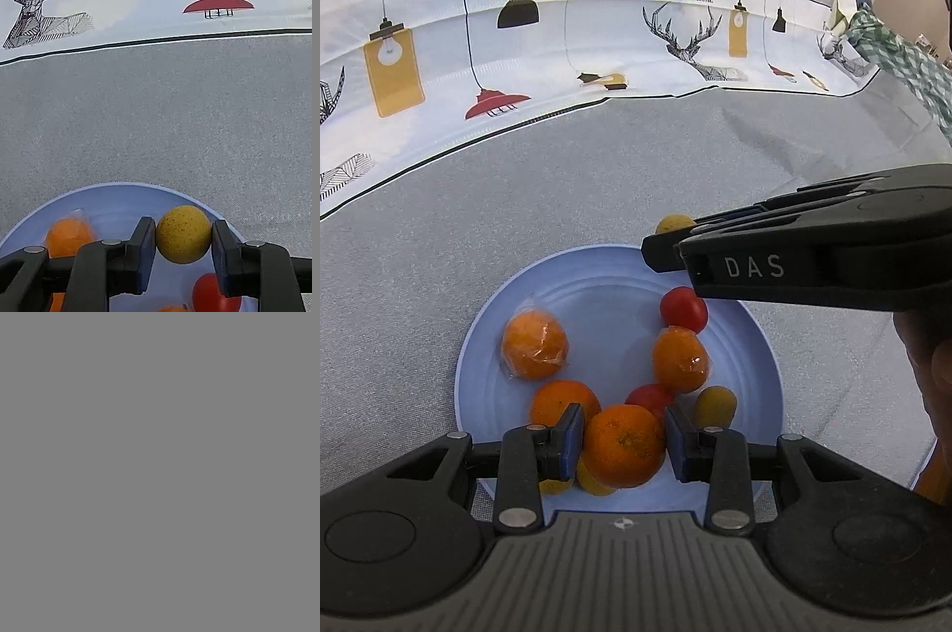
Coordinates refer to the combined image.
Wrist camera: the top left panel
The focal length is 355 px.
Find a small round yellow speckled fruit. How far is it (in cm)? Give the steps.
Position in the image: (183, 234)
Opposite edges: (183, 205), (183, 264)
Size in the image = 264 - 205 = 59 px
Physical size ≈ 2.4 cm
Depth = focal length · physical size / size in the image = 355 · 2.4 / 59 = 14.4 cm
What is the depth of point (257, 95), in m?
0.312
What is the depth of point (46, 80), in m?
0.355
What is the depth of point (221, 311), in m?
0.191
